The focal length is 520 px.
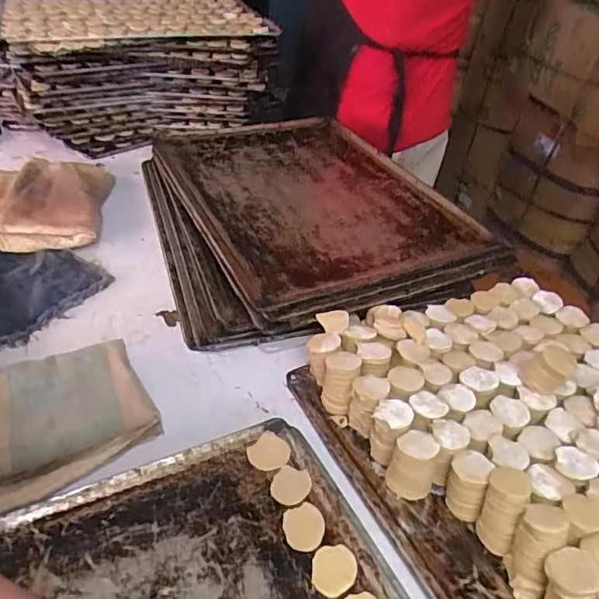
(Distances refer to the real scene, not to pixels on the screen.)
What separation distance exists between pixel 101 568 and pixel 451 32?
4.230 ft

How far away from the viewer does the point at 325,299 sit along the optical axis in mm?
538

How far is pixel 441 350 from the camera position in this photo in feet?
1.64

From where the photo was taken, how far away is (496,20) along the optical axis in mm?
2241

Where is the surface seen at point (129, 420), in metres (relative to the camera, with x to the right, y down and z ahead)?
(-0.137, 0.097, 0.414)

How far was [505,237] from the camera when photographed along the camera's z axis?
85.96 inches

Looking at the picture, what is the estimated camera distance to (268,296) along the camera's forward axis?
540mm

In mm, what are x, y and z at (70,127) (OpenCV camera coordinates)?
(-391, -293, 878)

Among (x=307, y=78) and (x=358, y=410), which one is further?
(x=307, y=78)

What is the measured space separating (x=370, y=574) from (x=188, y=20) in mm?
1038

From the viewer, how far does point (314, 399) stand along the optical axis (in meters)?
0.48

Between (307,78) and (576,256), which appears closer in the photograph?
(307,78)

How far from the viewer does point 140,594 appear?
32.9 cm

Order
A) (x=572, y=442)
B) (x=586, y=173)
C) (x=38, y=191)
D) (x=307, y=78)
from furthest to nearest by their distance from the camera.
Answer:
(x=586, y=173)
(x=307, y=78)
(x=38, y=191)
(x=572, y=442)

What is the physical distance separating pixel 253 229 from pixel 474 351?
0.997 ft

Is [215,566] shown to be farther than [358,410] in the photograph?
No

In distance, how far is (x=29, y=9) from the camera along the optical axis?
96.4 centimetres

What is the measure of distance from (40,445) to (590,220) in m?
2.03

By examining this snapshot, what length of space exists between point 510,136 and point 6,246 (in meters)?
2.30

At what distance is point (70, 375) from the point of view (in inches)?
17.38

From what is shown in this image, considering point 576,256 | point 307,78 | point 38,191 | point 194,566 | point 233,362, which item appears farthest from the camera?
point 576,256

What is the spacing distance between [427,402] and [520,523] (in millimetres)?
116

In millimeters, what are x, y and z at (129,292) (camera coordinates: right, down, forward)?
(-196, -8, 594)
